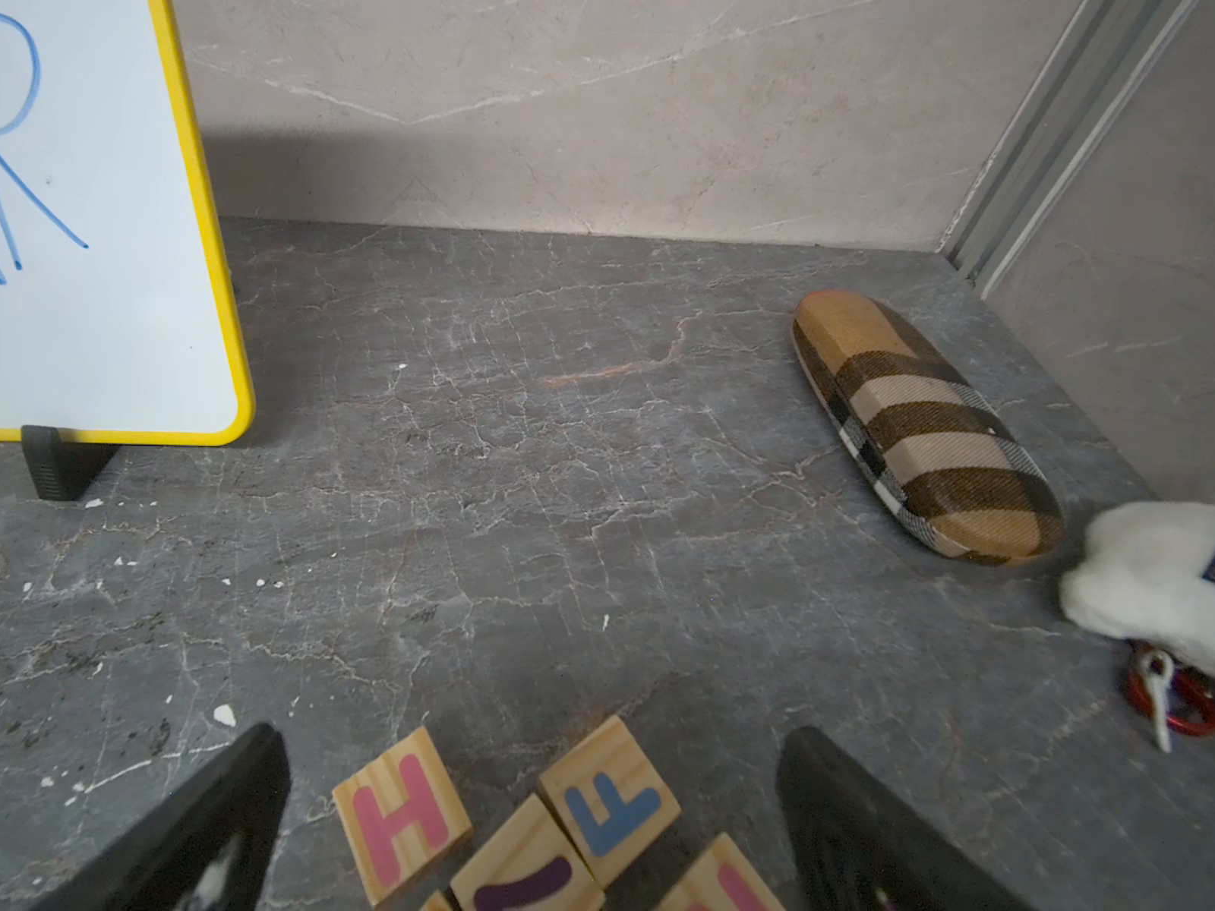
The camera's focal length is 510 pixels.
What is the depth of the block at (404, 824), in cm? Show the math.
Actual size ≈ 3.0 cm
Endpoints: (364, 768), (431, 862)
Apparent size = √((431 - 364)² + (862 - 768)²) = 115 px
Distance = focal length · actual size / apparent size = 510 · 3.0 / 115 = 13.3 cm
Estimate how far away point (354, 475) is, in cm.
23.8
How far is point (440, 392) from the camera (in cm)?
27.5
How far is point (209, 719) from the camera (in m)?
0.171
